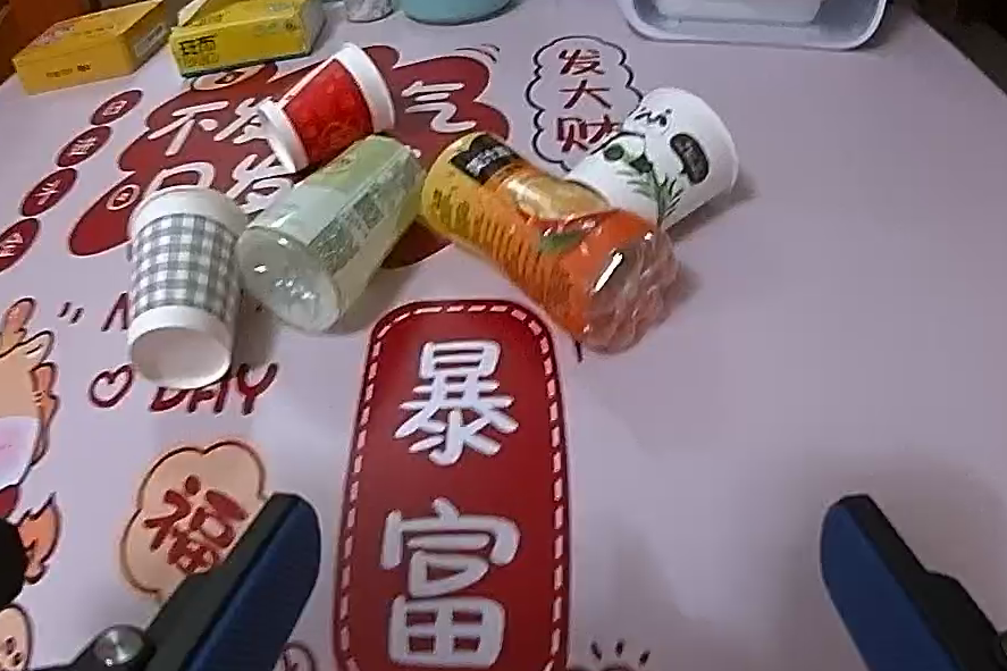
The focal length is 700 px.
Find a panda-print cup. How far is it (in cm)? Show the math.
Pixel: (671, 154)
Endpoints: (621, 124), (703, 205)
Size in pixels = sqrt((703 - 621)^2 + (205 - 124)^2) = 115 px
Real size: about 6.2 cm
Distance = focal length * real size / size in pixels = 700 * 6.2 / 115 = 37.7 cm
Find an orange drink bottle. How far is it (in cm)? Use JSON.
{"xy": [589, 262], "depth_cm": 29.7}
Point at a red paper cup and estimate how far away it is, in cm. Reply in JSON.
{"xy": [337, 103], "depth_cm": 42.2}
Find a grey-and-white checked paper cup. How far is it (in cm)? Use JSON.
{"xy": [185, 232], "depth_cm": 30.7}
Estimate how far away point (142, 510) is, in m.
0.267
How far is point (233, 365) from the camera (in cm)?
32.9
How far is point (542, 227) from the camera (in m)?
0.315
